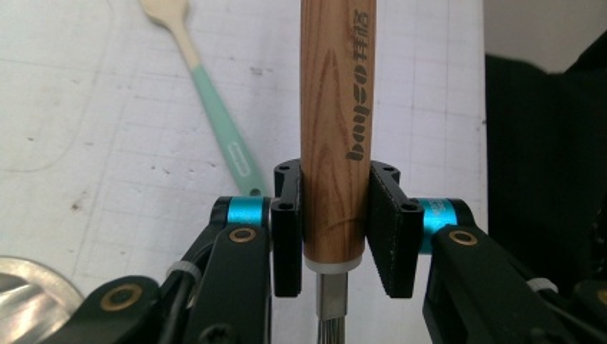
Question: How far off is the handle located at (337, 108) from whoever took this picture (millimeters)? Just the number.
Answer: 83

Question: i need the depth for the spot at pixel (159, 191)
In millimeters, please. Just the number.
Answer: 198

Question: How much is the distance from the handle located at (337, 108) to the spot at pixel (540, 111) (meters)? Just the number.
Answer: 0.339

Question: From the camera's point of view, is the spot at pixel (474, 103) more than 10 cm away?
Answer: Yes

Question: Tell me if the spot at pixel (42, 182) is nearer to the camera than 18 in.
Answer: Yes

